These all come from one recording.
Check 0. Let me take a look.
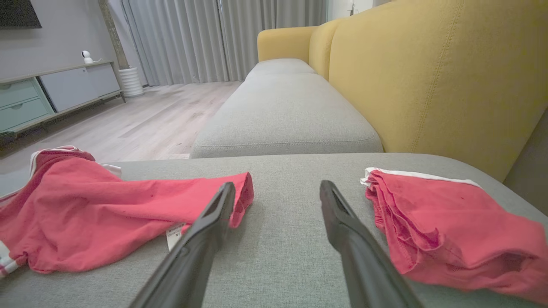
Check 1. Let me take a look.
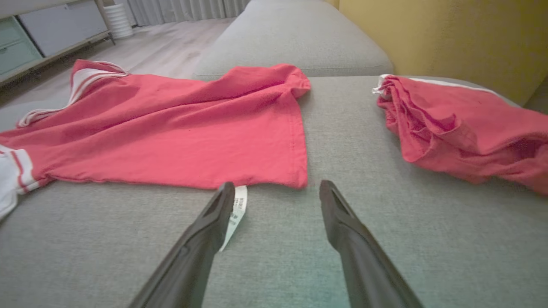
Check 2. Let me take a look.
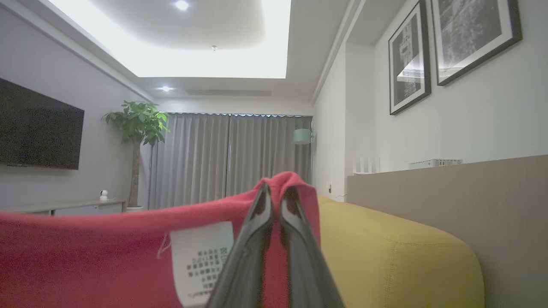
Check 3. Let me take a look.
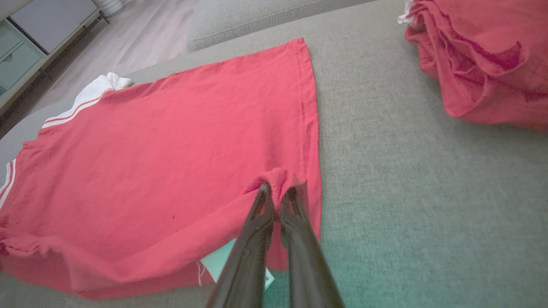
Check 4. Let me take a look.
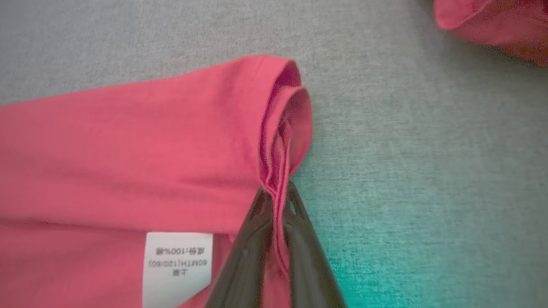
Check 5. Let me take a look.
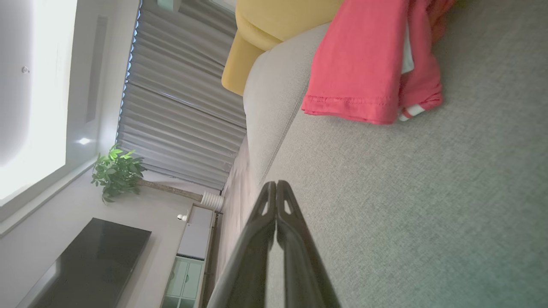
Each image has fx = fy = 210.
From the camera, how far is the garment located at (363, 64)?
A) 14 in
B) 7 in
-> B) 7 in
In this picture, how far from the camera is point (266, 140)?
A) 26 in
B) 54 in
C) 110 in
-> A) 26 in
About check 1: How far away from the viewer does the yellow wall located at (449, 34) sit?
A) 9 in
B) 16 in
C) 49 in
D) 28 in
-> B) 16 in
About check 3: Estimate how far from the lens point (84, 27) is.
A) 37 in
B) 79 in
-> B) 79 in
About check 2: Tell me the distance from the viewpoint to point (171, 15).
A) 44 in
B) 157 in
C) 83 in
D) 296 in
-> C) 83 in
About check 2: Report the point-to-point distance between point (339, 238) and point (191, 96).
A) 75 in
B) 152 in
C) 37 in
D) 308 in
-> B) 152 in
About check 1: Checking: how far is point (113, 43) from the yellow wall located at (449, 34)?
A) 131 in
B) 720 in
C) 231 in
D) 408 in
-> A) 131 in
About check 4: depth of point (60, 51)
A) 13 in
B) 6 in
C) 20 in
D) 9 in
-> B) 6 in
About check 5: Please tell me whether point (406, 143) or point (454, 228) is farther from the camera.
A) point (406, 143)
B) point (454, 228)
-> A) point (406, 143)
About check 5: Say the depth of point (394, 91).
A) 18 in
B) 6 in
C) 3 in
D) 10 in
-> B) 6 in
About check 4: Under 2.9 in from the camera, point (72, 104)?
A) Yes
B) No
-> B) No
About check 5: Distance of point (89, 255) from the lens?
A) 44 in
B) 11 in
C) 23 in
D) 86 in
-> D) 86 in
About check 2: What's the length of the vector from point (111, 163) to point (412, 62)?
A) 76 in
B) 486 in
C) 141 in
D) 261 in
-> C) 141 in
